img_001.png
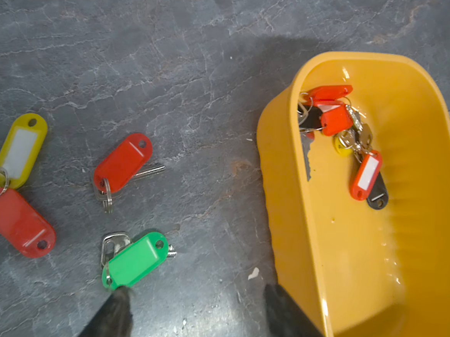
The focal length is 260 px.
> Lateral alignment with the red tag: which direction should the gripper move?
right
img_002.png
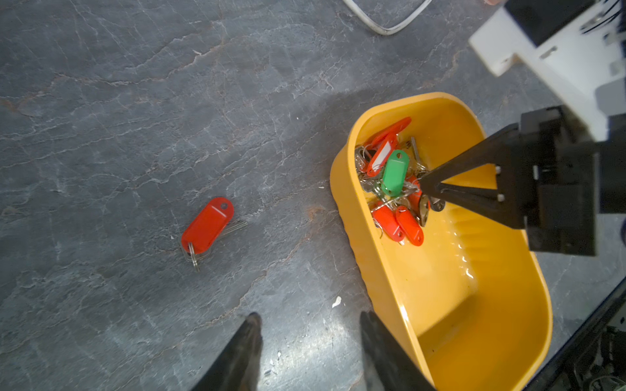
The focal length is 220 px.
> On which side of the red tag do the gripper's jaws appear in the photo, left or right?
right
